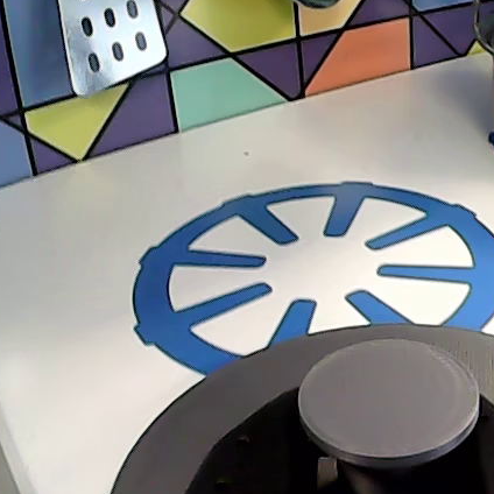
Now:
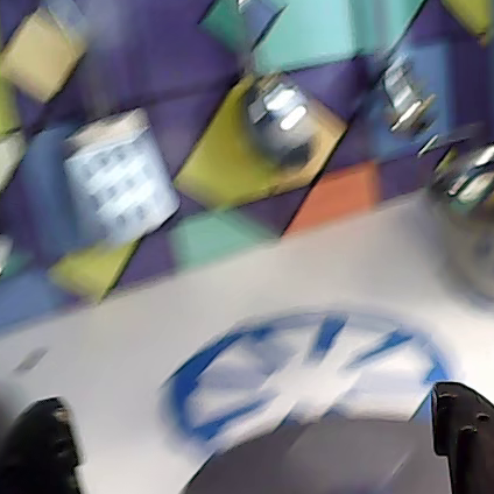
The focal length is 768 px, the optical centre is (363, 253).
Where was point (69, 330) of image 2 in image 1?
[34, 189]
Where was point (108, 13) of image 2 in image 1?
out of view
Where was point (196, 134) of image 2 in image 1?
out of view
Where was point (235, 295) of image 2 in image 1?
[235, 156]
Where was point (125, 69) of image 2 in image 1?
out of view
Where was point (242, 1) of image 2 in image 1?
out of view
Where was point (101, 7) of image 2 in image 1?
out of view
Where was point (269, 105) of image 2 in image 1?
out of view
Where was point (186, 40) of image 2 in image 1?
out of view
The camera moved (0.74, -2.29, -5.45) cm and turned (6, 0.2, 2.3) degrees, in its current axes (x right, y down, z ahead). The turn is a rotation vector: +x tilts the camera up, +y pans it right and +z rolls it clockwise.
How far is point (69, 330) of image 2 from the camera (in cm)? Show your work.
Same point in image 1: (34, 189)
Lens distortion: too large to triangulate
Depth: about 31.9 cm
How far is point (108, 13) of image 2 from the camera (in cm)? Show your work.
Same point in image 1: out of view, so can't triangulate
Depth: about 30.2 cm
